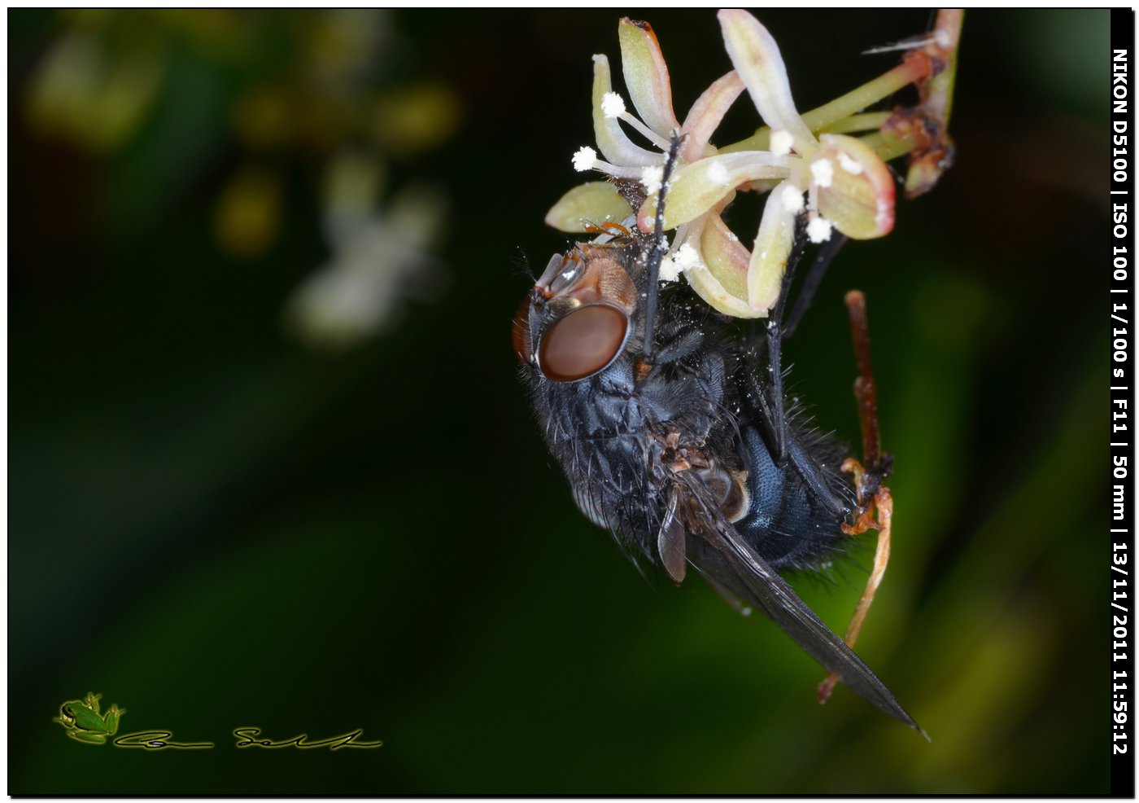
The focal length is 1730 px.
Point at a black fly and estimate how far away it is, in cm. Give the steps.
Pixel: (687, 438)
Endpoints: (550, 261), (914, 726)
Size in pixels = sqrt((914 - 550)^2 + (726 - 261)^2) = 591 px
Actual size: about 1.3 cm
Distance = focal length * actual size / size in pixels = 1730 * 1.3 / 591 = 3.8 cm
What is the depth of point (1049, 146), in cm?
4.8
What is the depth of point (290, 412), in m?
0.054
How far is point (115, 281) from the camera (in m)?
0.056
